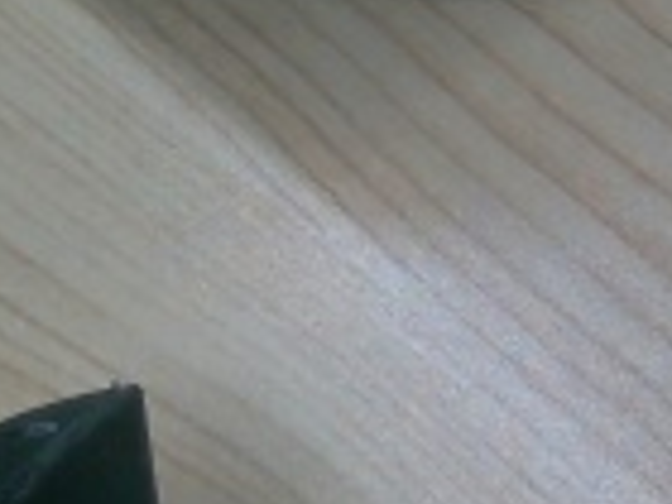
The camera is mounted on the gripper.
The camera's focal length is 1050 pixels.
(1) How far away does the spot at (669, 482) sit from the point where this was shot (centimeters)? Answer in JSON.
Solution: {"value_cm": 9.5}
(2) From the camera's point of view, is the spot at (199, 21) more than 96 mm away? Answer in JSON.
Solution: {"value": true}
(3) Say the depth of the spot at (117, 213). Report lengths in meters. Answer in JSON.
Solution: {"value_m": 0.126}
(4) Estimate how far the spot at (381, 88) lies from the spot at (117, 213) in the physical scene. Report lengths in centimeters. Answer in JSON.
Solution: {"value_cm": 3.3}
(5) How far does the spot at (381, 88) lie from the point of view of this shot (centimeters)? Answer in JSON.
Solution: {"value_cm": 12.8}
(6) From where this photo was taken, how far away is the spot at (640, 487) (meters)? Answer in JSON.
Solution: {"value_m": 0.096}
